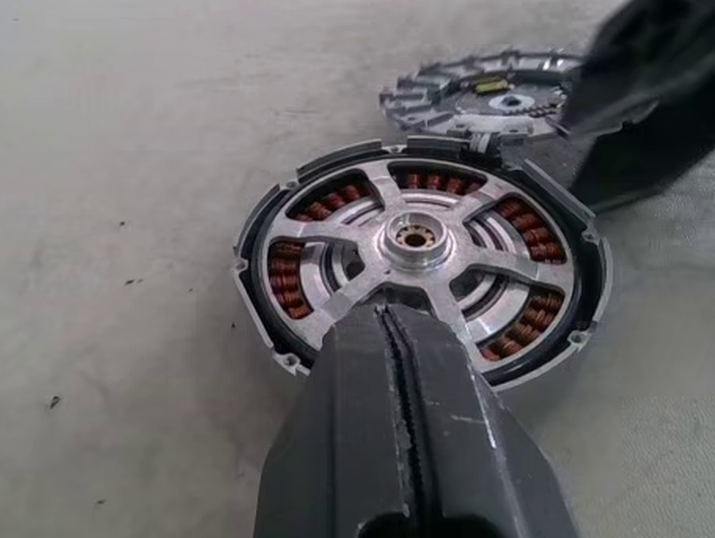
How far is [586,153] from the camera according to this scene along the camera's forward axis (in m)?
0.207

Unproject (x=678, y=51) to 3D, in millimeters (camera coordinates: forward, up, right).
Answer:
(142, 49, 72)

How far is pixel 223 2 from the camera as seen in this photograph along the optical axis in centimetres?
34.3

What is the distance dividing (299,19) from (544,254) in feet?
0.706

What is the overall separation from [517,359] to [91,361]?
0.116 m

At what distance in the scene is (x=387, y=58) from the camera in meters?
0.282

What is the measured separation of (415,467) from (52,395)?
0.136 meters

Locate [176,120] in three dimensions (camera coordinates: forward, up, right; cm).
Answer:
(26.0, 6.3, -7.7)

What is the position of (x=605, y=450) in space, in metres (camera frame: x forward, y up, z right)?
(0.145, -0.042, 0.057)

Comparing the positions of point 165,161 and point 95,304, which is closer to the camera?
point 95,304

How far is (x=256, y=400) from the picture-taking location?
0.160 metres

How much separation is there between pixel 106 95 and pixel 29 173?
60 mm

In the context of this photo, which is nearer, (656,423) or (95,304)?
(656,423)

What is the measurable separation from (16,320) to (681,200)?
212 mm

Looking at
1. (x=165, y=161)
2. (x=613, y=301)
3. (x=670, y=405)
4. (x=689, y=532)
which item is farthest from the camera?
(x=165, y=161)

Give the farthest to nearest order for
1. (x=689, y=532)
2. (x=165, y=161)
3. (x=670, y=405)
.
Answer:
1. (x=165, y=161)
2. (x=670, y=405)
3. (x=689, y=532)

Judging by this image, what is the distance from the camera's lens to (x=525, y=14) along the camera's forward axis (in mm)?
300

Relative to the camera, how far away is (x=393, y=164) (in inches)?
7.23

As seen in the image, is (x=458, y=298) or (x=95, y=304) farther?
(x=95, y=304)

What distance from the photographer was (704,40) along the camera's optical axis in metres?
0.140

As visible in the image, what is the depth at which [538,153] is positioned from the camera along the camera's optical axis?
0.218m

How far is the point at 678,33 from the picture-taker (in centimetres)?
14.0

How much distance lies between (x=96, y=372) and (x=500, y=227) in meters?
0.118
